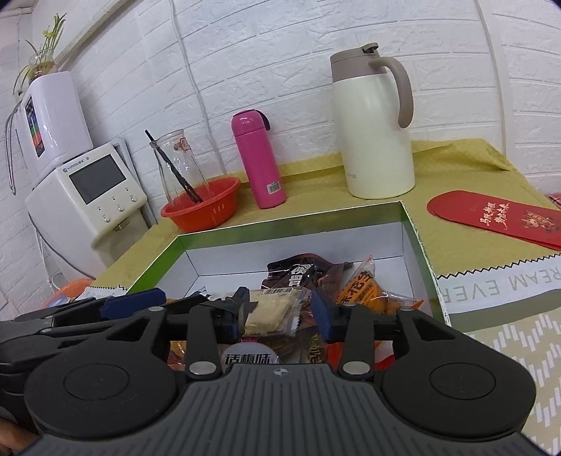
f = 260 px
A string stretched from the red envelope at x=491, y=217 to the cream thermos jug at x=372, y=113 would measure 23.7 centimetres.
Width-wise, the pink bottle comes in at 6.1 centimetres.
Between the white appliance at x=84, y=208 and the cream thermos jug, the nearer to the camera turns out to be the cream thermos jug.
